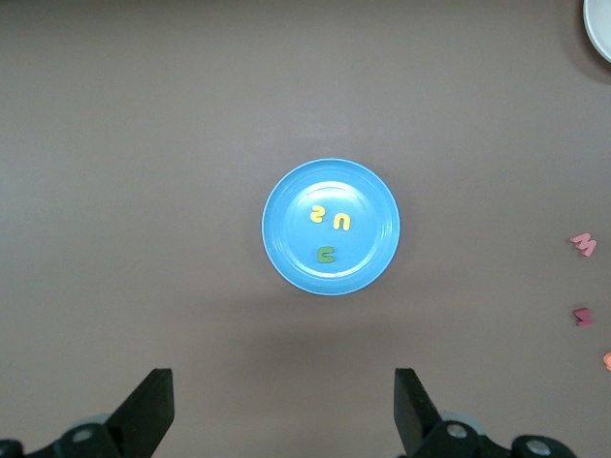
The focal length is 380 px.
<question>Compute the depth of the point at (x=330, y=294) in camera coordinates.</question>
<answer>The point at (x=330, y=294) sits about 54.5 cm away.</answer>
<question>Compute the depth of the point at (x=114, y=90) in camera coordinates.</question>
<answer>The point at (x=114, y=90) sits about 56.3 cm away.</answer>
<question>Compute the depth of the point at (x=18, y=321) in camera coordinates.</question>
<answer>The point at (x=18, y=321) sits about 59.0 cm away.</answer>
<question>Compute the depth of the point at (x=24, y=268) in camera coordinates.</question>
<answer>The point at (x=24, y=268) sits about 58.4 cm away.</answer>
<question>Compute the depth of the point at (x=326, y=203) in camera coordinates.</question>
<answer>The point at (x=326, y=203) sits about 55.4 cm away.</answer>
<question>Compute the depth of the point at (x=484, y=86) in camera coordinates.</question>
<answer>The point at (x=484, y=86) sits about 54.4 cm away.</answer>
